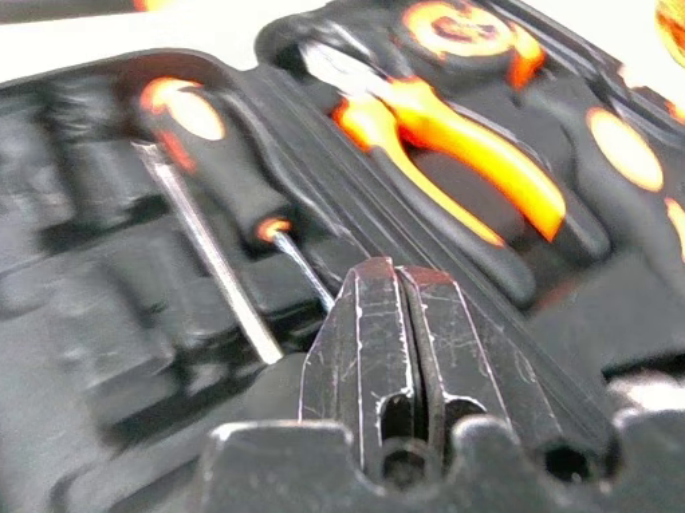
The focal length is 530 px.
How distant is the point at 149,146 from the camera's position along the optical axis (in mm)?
203

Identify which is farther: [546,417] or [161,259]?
[161,259]

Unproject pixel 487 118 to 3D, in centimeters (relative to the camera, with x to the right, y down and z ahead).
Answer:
(6.1, -5.8, 22.0)

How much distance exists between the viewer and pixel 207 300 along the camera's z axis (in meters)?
0.161

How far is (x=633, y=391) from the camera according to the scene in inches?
5.95

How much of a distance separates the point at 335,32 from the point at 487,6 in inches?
3.52

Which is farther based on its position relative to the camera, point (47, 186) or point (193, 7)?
point (193, 7)

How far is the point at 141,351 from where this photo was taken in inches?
5.84

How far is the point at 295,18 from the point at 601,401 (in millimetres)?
203

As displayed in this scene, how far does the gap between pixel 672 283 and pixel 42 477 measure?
19.6 centimetres

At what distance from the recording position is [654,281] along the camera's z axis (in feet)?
0.565

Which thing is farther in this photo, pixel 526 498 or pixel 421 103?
pixel 421 103

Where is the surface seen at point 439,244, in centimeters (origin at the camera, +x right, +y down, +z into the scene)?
(3.1, -0.4, 17.1)

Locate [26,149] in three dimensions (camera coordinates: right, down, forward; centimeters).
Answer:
(-11.6, -3.9, 19.7)

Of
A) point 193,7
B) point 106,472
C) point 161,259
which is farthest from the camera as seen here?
point 193,7

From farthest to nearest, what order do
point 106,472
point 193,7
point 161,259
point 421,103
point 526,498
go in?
1. point 193,7
2. point 421,103
3. point 161,259
4. point 106,472
5. point 526,498

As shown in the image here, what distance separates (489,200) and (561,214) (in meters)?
0.026

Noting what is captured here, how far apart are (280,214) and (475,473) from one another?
0.134 metres

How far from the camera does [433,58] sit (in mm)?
228

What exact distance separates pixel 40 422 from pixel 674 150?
9.98 inches

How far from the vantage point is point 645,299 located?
168mm

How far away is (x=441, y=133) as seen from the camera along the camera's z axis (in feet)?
0.694

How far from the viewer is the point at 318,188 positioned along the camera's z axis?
0.186 metres
